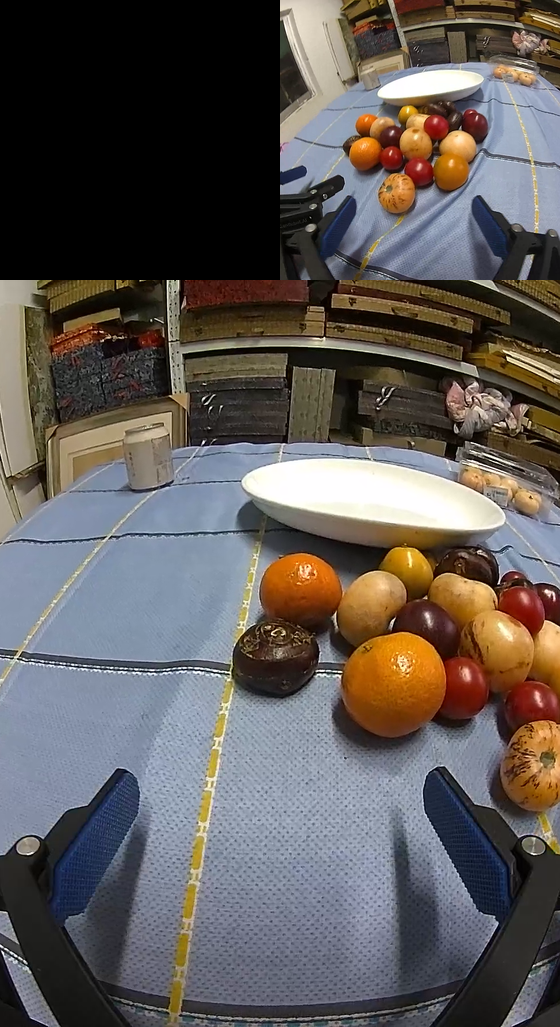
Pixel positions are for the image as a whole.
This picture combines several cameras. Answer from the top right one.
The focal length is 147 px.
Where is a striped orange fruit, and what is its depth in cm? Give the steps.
Position in the image: (396, 192)
Edge pixels: (386, 211), (408, 176)
Apparent size = √((408 - 386)² + (211 - 176)²) = 41 px
Real size ≈ 4.1 cm
Depth = focal length × real size / apparent size = 147 × 4.1 / 41 = 14.7 cm
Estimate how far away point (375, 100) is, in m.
0.410
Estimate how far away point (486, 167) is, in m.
0.165
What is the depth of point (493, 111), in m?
0.240
